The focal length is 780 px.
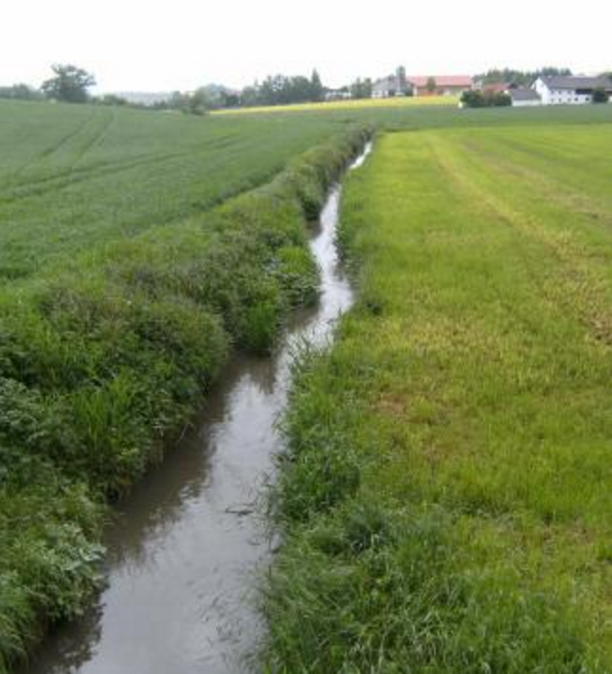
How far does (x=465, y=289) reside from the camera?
1208 cm

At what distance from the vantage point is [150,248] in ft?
39.8

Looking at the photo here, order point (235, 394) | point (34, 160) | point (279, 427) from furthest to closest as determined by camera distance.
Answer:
point (34, 160) → point (235, 394) → point (279, 427)

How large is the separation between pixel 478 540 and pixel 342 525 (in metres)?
0.94

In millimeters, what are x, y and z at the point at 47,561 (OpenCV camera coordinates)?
(-1795, 1565, 5422)

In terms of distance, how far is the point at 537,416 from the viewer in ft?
24.6

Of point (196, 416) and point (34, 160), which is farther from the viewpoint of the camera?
point (34, 160)

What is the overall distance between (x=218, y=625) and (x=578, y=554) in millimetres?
2503

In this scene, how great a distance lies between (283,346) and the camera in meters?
11.4

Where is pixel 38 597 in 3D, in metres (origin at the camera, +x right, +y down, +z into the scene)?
(-1.80, 1.75, 5.23)

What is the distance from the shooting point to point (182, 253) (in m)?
12.2

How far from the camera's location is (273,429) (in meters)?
8.40

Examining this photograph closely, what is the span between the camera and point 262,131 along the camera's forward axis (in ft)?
185

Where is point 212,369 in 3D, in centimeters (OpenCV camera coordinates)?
(-115, 40, 965)

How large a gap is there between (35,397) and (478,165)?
26.1 m

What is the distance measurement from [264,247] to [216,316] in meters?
4.39

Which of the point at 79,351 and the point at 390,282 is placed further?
the point at 390,282

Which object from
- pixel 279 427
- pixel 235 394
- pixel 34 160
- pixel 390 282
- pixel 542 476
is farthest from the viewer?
pixel 34 160

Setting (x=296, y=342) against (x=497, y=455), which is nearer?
(x=497, y=455)

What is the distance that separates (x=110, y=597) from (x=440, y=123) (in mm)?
67085

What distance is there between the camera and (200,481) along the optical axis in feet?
24.9

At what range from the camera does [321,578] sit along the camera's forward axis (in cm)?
482

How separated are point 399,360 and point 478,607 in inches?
197
